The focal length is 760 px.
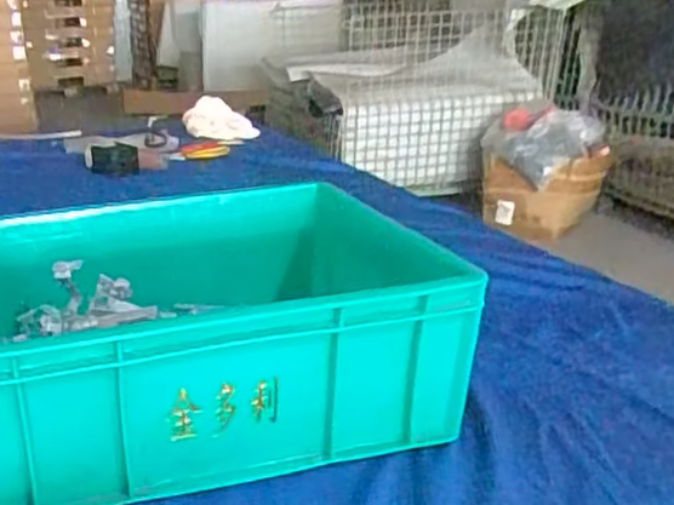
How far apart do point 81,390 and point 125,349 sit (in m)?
0.04

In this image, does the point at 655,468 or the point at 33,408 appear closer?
the point at 33,408

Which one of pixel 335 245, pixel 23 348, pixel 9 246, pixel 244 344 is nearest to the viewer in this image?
pixel 23 348

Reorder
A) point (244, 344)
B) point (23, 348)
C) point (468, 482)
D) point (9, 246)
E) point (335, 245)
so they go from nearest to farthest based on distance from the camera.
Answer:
1. point (23, 348)
2. point (244, 344)
3. point (468, 482)
4. point (9, 246)
5. point (335, 245)

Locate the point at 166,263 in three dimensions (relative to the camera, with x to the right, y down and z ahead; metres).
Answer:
(-0.178, 0.011, 0.784)

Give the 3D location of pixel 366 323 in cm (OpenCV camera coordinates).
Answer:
(2.0, 5.3, 56.3)

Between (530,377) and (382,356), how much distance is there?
8.95 inches

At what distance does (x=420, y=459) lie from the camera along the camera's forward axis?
0.62 metres

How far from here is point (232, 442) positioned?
1.815 ft

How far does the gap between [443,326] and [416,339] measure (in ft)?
0.07

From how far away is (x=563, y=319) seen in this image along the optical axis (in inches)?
34.98

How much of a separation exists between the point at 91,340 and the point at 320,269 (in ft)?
1.27

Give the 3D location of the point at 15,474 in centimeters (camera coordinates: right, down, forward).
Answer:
(-22.1, 15.3, 48.3)

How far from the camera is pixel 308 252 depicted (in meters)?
0.82

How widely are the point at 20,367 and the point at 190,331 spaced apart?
115 mm

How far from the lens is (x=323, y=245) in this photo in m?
0.82

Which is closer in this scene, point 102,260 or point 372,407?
point 372,407

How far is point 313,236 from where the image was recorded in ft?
2.70

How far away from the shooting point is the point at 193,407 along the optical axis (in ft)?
1.73

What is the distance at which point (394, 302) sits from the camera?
0.56 meters

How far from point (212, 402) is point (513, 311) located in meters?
0.46

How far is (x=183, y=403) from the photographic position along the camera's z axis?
0.52 m

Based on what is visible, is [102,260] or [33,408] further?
[102,260]
